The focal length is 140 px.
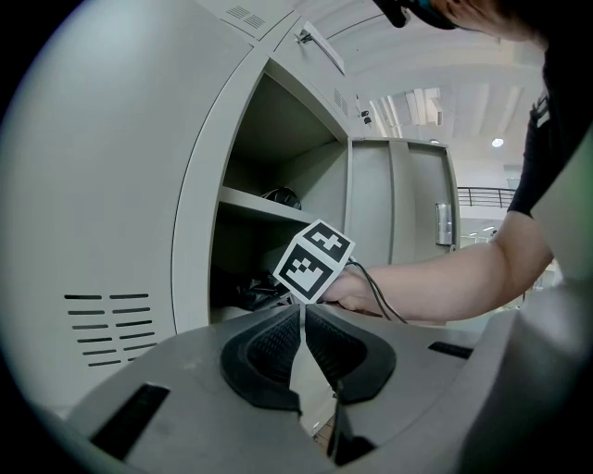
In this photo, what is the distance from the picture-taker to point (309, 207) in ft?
1.254

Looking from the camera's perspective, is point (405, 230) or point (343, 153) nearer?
point (405, 230)

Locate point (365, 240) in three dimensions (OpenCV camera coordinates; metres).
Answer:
(0.139, 0.008, 0.276)

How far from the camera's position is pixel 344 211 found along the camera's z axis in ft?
1.011

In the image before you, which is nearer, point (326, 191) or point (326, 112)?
point (326, 112)

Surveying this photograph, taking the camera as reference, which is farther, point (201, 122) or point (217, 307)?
point (217, 307)

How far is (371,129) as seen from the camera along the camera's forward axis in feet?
1.220

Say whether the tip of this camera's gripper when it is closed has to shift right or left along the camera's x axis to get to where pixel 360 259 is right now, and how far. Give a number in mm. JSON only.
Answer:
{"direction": "right", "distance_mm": 122}

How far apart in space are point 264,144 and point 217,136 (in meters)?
0.333

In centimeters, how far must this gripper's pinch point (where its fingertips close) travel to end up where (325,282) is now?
4.5

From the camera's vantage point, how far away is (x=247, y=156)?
0.456m

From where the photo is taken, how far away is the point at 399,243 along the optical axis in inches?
9.60

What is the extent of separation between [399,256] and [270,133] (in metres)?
0.424

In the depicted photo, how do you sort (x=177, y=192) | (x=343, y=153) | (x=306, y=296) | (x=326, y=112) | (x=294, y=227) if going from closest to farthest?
1. (x=177, y=192)
2. (x=306, y=296)
3. (x=326, y=112)
4. (x=343, y=153)
5. (x=294, y=227)

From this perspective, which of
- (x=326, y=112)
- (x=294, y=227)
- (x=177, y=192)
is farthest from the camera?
(x=294, y=227)

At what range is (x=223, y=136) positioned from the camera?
103mm

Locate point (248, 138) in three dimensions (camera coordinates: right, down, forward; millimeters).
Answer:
(-143, -282, 341)

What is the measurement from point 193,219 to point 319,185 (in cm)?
33.1

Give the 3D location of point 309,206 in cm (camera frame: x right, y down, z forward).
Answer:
(3.1, -8.2, 38.2)

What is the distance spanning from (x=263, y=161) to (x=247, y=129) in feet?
0.637

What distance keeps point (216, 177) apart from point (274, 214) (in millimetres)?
124

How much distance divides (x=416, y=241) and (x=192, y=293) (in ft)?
1.185

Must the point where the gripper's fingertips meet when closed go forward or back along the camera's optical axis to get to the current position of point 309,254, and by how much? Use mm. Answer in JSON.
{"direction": "forward", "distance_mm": 43}

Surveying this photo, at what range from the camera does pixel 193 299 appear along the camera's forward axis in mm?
95

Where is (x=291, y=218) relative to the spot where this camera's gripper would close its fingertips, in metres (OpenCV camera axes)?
(-0.021, -0.087, 0.139)

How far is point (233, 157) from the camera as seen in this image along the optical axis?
0.462 metres

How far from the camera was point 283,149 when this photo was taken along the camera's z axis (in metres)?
0.394
